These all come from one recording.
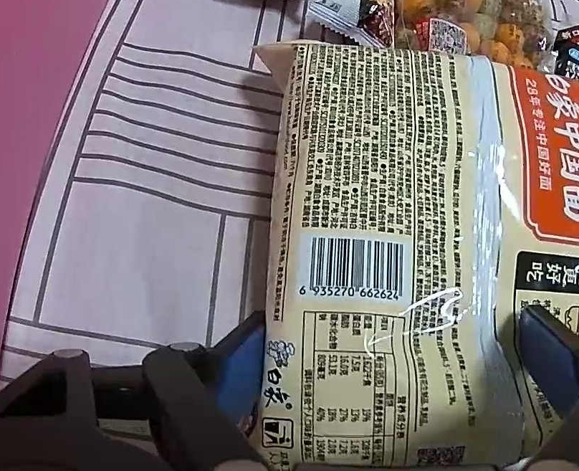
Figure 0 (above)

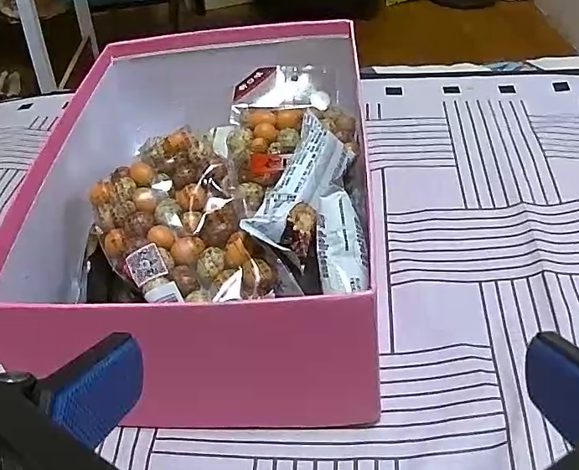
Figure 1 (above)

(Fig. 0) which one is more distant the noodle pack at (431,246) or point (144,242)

point (144,242)

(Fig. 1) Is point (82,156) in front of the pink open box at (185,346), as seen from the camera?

no

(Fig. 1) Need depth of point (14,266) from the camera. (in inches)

13 inches

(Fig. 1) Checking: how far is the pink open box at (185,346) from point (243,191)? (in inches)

6 inches

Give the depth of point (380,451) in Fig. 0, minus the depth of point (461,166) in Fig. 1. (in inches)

-14 inches

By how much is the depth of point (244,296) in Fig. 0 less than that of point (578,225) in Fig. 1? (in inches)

9 inches

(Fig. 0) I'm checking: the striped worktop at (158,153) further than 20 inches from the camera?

no

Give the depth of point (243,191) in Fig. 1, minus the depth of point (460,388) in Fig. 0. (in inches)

11 inches

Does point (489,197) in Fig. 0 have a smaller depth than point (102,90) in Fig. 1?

yes

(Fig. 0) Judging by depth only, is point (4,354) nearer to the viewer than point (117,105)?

yes

